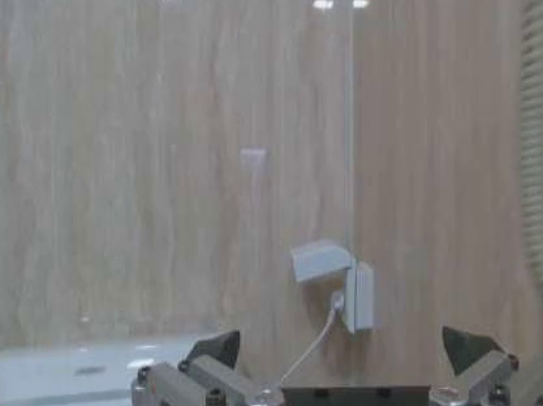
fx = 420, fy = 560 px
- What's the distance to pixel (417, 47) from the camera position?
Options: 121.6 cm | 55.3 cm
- 55.3 cm
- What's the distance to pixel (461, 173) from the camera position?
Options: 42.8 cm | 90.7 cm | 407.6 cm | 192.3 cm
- 42.8 cm
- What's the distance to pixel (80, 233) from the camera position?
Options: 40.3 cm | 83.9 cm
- 83.9 cm
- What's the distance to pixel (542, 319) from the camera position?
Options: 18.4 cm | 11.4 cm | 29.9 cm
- 29.9 cm
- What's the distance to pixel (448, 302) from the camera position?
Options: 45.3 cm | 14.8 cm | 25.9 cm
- 45.3 cm
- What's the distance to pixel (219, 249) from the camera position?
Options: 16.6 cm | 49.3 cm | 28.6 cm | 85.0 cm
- 85.0 cm
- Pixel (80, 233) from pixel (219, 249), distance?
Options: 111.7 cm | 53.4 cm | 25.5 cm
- 25.5 cm
